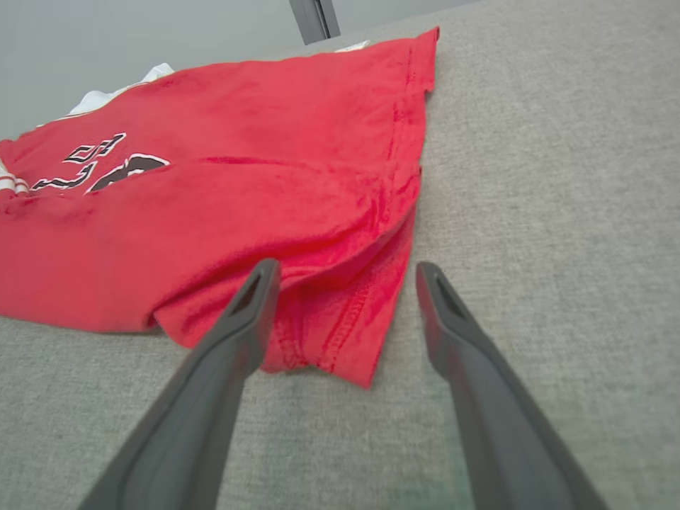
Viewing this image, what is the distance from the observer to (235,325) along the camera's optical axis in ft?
0.263

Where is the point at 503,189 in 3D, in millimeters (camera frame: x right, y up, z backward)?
(67, 27, -138)

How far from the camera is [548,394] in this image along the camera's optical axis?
0.096 m

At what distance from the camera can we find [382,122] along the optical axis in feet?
0.580

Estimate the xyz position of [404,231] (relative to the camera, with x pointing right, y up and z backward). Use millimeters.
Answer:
(26, 10, -138)

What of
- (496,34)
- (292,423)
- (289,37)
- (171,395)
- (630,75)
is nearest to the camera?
(171,395)

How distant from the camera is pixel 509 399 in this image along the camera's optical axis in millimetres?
63

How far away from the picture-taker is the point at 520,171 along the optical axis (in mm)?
141

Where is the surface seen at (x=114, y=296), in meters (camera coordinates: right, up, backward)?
(-0.099, -0.018, -0.153)

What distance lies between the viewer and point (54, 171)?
0.264 meters

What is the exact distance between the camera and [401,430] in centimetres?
10.1

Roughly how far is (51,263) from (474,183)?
0.223 metres

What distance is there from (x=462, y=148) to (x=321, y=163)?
2.60 inches

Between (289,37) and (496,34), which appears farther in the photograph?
(289,37)

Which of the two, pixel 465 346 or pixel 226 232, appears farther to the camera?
pixel 226 232

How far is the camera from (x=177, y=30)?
57.3 centimetres

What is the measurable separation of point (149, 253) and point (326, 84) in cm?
14.3

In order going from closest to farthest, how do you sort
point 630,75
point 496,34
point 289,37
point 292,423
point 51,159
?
point 292,423
point 630,75
point 496,34
point 51,159
point 289,37

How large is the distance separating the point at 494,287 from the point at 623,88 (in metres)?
0.129

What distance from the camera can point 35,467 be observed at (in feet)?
0.421

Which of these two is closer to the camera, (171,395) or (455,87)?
(171,395)

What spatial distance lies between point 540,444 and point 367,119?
0.538 ft
